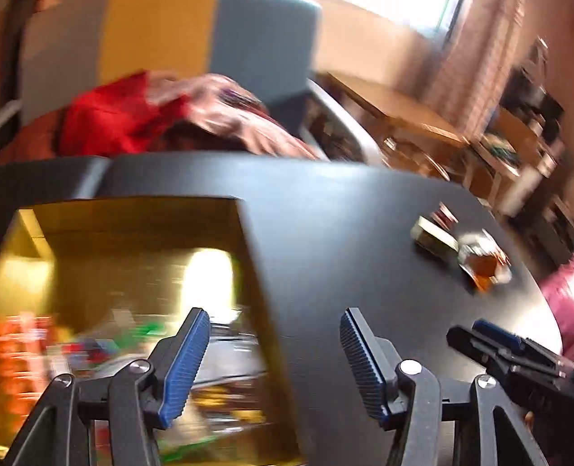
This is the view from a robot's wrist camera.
Q: Calculate the distance from the box at (x=435, y=235) to the black table at (x=325, y=239). In cm, please.
A: Somewhere around 19.0 centimetres.
Q: What's the depth to the box at (x=435, y=235) in cm?
A: 40.4 centimetres, roughly.
Q: Say which is nearer to the lens: the gold-lined container at (x=135, y=248) or the chair at (x=208, y=54).
A: I'd say the gold-lined container.
Q: Which one is less deep in the scene, the black table at (x=325, y=239) or the surface at (x=150, y=122)?
A: Going with the black table at (x=325, y=239).
